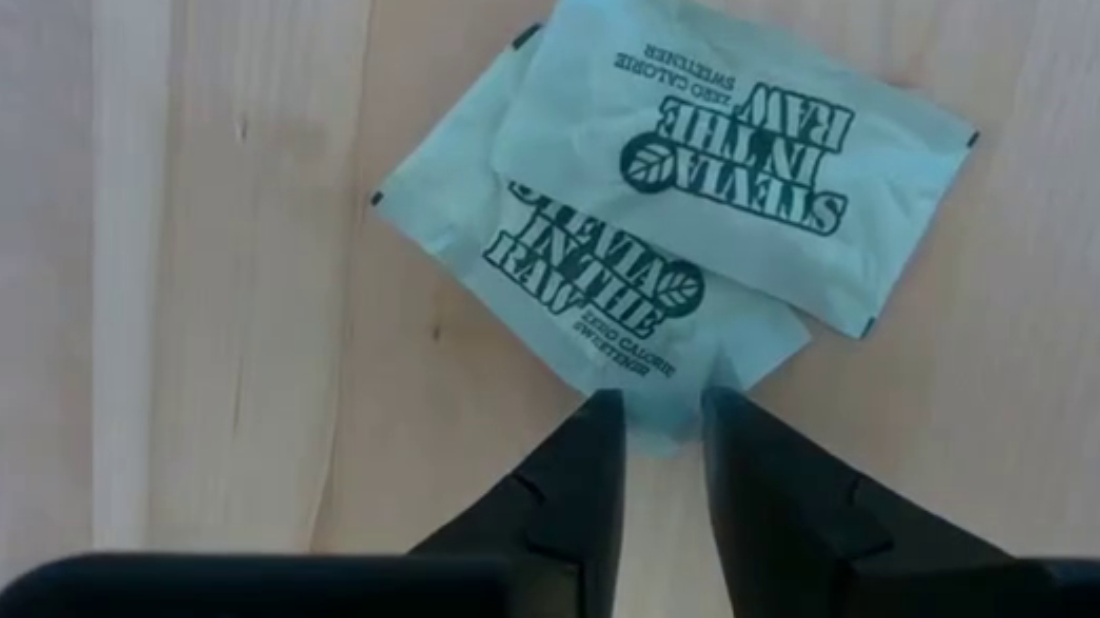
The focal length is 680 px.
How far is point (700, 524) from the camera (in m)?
0.111
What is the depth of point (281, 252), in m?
0.114
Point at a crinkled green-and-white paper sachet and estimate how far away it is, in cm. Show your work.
Pixel: (690, 127)
Endpoints: (538, 52), (919, 236)
Apparent span = √((919 - 538)² + (236 - 52)²) = 423 px
Actual span ≈ 6.1 cm
Distance from the camera = focal length × actual span / apparent span = 680 × 6.1 / 423 = 9.8 cm
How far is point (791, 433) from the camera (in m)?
0.087
